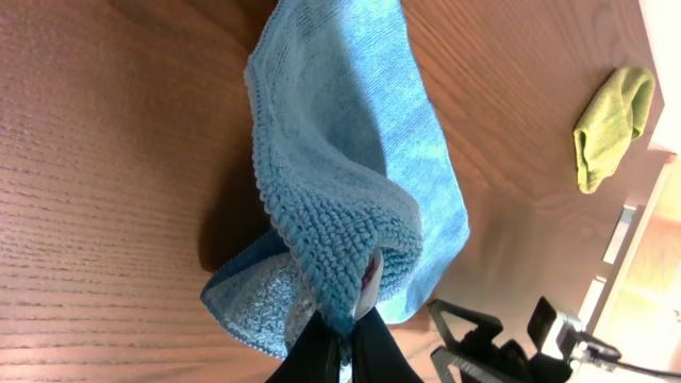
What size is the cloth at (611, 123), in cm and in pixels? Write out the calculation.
Actual size: about 17.2 cm
Opposite edges: (578, 170), (649, 71)
Size in the image = sqrt((649 - 578)^2 + (170 - 71)^2) = 122 px
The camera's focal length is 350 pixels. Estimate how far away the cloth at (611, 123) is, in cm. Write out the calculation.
Depth = focal length * actual size / size in the image = 350 * 17.2 / 122 = 49.3 cm
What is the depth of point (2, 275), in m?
0.146
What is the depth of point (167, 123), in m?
0.169
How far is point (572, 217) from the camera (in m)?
0.593
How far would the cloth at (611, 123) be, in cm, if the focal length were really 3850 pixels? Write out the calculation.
Depth = focal length * actual size / size in the image = 3850 * 17.2 / 122 = 542.8 cm
